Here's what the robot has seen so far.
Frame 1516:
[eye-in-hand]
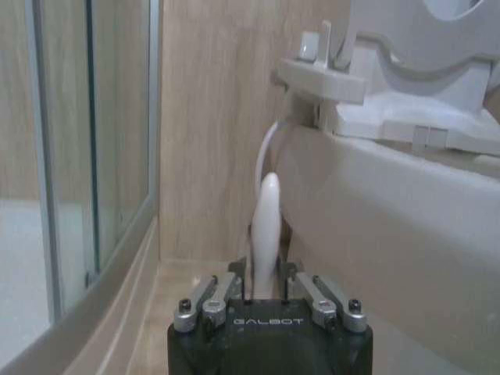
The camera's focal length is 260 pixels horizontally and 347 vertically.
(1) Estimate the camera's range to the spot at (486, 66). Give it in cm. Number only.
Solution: 53.9
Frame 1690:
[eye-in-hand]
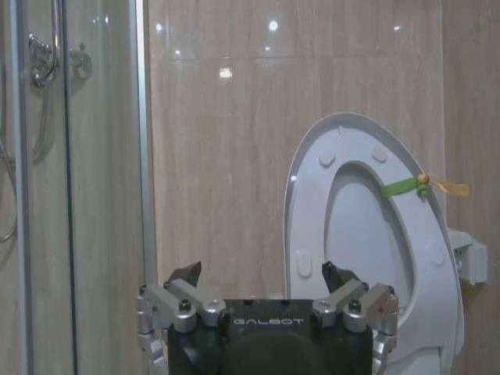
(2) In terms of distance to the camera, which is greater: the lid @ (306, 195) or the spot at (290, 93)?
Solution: spot at (290, 93)
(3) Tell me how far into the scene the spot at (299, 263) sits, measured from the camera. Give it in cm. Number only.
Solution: 56.1
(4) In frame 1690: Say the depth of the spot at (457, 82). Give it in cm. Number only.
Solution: 89.0
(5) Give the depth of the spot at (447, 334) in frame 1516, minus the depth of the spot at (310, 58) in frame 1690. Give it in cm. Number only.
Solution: -63.6
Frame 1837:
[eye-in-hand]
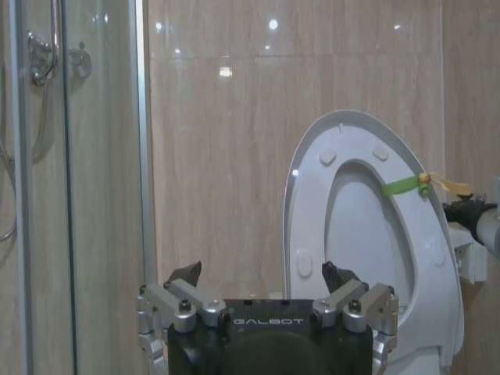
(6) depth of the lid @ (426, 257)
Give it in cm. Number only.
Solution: 56.1
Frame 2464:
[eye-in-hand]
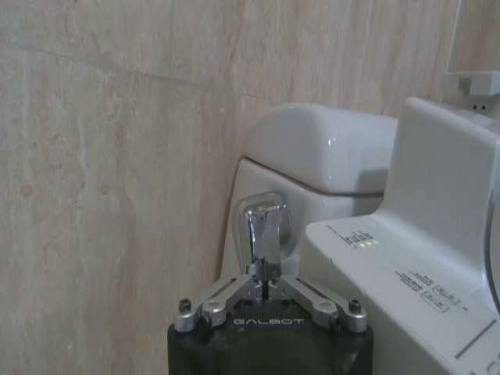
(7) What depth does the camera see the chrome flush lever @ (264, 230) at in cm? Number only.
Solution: 22.8
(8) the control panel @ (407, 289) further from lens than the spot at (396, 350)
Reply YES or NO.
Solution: YES.
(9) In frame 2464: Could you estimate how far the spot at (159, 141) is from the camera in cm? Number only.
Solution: 31.8
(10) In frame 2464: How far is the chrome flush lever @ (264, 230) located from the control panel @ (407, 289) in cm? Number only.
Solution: 11.6
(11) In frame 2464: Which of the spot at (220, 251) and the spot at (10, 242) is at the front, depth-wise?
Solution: spot at (10, 242)
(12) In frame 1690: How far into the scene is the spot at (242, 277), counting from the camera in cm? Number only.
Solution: 91.2
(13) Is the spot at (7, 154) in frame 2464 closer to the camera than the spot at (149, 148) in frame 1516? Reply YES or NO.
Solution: YES.
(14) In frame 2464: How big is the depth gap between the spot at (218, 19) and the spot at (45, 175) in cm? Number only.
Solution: 7.0
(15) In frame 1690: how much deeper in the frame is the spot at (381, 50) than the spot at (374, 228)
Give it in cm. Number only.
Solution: 31.7
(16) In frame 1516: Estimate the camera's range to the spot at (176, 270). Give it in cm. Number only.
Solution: 87.6
